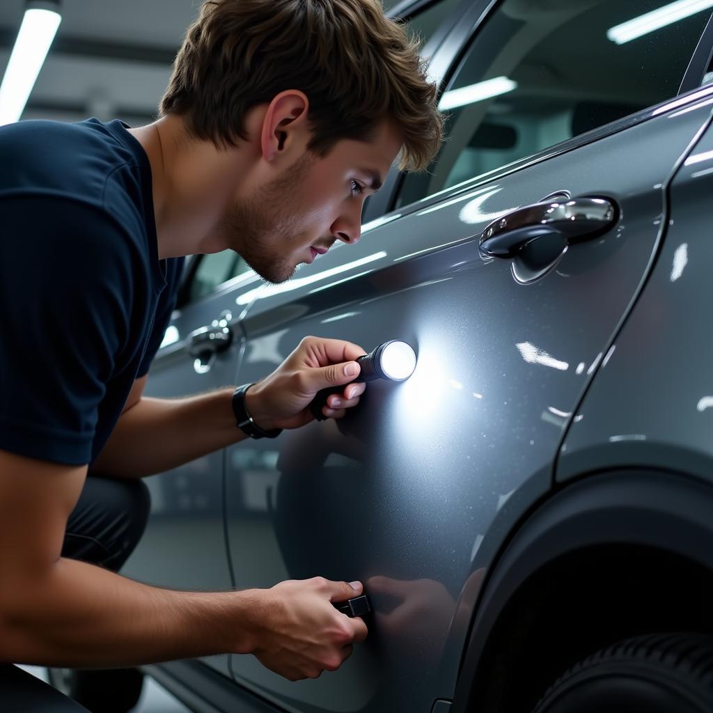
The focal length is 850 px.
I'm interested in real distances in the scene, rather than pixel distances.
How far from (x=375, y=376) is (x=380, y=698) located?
1.33ft

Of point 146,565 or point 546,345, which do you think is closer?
point 546,345

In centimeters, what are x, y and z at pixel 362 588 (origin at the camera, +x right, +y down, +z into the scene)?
(1, 30, 111)

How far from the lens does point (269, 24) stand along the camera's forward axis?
121 centimetres

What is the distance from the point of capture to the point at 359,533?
1122 millimetres

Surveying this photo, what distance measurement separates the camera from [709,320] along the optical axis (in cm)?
68

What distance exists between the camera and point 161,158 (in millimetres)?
1206

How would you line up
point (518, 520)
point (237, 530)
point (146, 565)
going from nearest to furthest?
point (518, 520), point (237, 530), point (146, 565)

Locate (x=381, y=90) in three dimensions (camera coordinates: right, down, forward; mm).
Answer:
(37, -383, 1221)

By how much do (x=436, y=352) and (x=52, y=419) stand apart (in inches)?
17.3

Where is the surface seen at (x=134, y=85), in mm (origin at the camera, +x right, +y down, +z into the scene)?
(-2216, -2702, 8445)

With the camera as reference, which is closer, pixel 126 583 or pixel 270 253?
pixel 126 583

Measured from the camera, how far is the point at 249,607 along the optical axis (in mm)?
1079

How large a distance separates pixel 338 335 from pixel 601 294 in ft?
1.76

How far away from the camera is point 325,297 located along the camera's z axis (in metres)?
1.31

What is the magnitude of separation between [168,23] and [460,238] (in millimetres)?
6775

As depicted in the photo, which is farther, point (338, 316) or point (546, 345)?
point (338, 316)

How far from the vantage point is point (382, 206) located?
141 cm

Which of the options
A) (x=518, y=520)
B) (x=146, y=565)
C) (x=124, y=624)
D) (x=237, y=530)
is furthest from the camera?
(x=146, y=565)

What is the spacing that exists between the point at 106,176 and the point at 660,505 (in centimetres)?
72

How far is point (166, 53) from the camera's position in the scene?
7.73 metres

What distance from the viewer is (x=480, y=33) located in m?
1.41

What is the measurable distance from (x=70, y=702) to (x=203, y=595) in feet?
0.65
